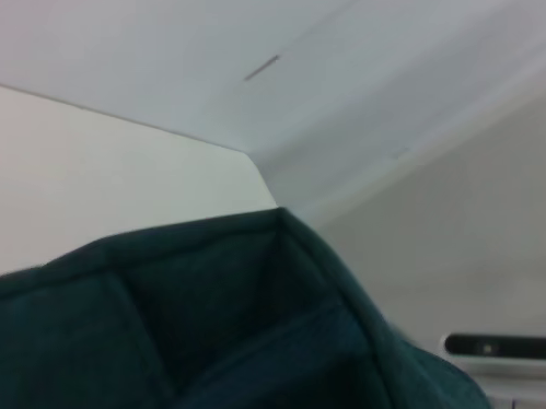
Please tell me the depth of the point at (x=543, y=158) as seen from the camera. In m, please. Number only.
1.53
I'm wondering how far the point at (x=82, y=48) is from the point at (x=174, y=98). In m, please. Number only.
0.16
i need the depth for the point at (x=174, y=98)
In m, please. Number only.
0.67
